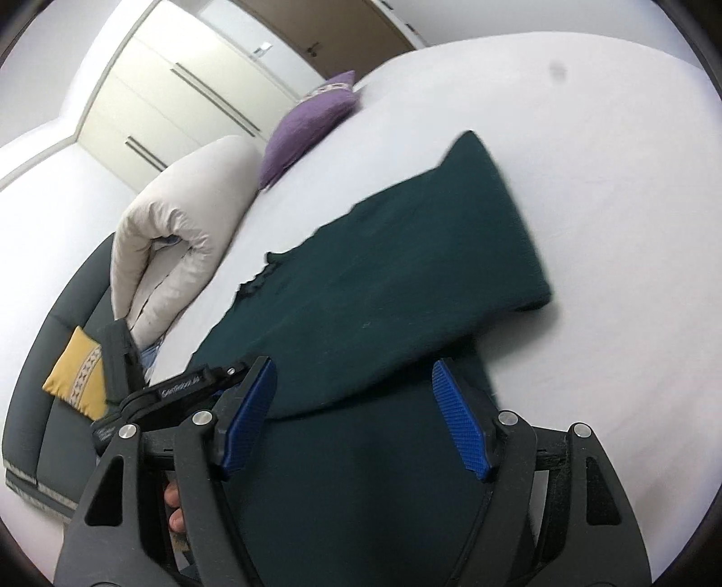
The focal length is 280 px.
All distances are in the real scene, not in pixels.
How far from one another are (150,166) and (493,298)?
280.4 cm

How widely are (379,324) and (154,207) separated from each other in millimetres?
734

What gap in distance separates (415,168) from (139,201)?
763 millimetres

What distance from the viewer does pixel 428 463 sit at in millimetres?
113

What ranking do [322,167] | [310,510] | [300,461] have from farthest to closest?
[322,167]
[300,461]
[310,510]

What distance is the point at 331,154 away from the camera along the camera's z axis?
545 millimetres

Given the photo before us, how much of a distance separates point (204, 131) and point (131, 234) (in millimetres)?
1698

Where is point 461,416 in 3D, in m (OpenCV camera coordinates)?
(0.035, 0.040, 0.079)

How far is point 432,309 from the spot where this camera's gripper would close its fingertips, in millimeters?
56

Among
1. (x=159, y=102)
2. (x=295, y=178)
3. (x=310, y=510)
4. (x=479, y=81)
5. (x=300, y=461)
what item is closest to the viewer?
(x=310, y=510)

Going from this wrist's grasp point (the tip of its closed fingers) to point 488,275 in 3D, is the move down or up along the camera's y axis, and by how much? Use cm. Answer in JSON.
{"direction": "up", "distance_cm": 4.5}

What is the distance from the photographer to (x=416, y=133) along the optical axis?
325 mm

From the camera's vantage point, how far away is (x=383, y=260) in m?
0.21

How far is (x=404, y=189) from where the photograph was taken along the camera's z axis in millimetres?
253

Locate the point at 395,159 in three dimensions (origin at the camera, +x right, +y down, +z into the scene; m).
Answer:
(0.054, -0.170, 0.327)

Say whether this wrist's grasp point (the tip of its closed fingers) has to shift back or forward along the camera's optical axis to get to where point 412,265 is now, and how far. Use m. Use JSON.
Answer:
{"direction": "forward", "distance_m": 0.053}

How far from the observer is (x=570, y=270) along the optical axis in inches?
4.55

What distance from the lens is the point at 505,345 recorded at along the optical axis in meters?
0.13

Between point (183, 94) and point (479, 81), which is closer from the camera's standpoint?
point (479, 81)

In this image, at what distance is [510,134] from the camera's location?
19.7 centimetres

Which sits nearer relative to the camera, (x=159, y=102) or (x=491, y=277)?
(x=491, y=277)

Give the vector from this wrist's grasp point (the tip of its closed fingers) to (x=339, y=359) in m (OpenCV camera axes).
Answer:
(-0.010, 0.009, 0.055)

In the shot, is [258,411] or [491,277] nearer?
[258,411]

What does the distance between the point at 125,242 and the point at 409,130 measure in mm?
849

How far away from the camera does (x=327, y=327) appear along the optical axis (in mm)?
215

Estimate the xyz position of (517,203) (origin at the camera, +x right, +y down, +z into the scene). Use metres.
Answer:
(0.114, -0.060, 0.161)
